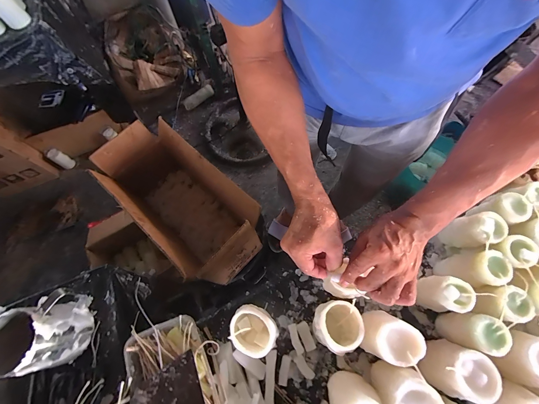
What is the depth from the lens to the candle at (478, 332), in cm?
40.8
